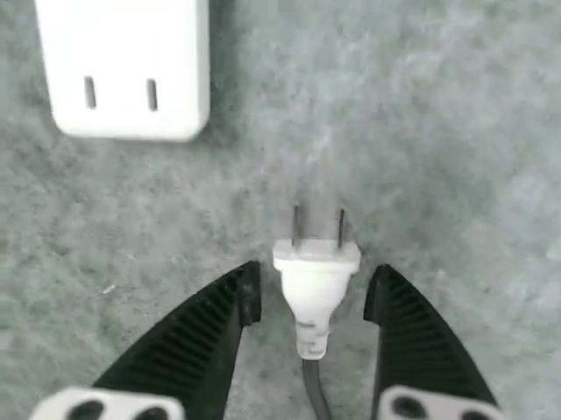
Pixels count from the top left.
Estimate how far from the lens the white outlet socket near <123, 70> is. Reply in plain English.
The camera sees the white outlet socket near <123, 70> at a depth of 7.9 cm.
Depth estimate for pixel <292, 178>, please. Reply in plain English.
The estimated depth of pixel <292, 178> from the camera is 11.4 cm.
How far from the camera would you say the white two-prong plug near <315, 278> is? Reply in plain English.
Along the camera's viewing axis, the white two-prong plug near <315, 278> is 11.4 cm out.
How do pixel <266, 322> and pixel <124, 18> compare, which is closer to the camera? Reply in plain English.
Between pixel <266, 322> and pixel <124, 18>, the one that comes first in depth is pixel <124, 18>.
Has pixel <548, 18> got more than 20 cm of space between it and the camera? Reply YES or NO.
NO
